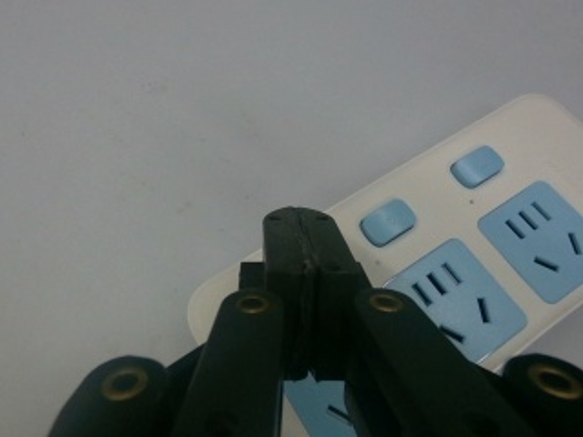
1. how far away is the power strip @ (x=514, y=153) from the camera in this shot
(A) 15.3 cm
(B) 32.9 cm
(A) 15.3 cm
2. Give me the range from the camera to the point at (x=540, y=341).
(A) 10.0 cm
(B) 24.4 cm
(C) 15.6 cm
(C) 15.6 cm
3. The point at (x=308, y=206) or the point at (x=571, y=82), which one's closer?
(A) the point at (x=308, y=206)
(B) the point at (x=571, y=82)
(A) the point at (x=308, y=206)
4. how far is the power strip @ (x=514, y=153) from the point at (x=439, y=268) in real life
(A) 3.0 cm
(B) 5.7 cm
(B) 5.7 cm
5. Is the point at (x=498, y=241) more than 7 cm from where the picture was taken?
(A) Yes
(B) No
(A) Yes
6. Do you think the point at (x=183, y=279) or the point at (x=439, y=268) is closer to the camera?
(A) the point at (x=183, y=279)
(B) the point at (x=439, y=268)
(B) the point at (x=439, y=268)
7. What's the z-distance of the point at (x=560, y=150) from the camera?
(A) 34.3 cm
(B) 15.6 cm
(B) 15.6 cm
